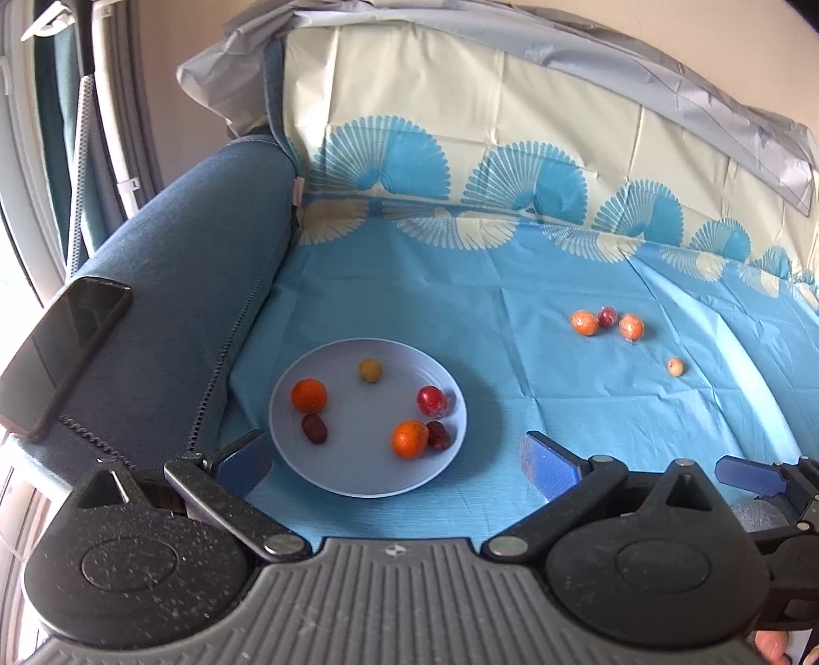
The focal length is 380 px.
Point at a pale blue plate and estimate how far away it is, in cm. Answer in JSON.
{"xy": [327, 475], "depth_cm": 32.8}
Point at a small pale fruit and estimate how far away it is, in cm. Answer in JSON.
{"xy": [674, 366], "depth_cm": 45.1}
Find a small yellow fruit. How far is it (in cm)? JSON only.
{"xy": [370, 370], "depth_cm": 41.9}
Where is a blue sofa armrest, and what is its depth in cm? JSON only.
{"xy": [178, 287], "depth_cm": 32.7}
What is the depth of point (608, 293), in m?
0.589
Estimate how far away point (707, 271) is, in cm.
68.3
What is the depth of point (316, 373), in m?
0.415
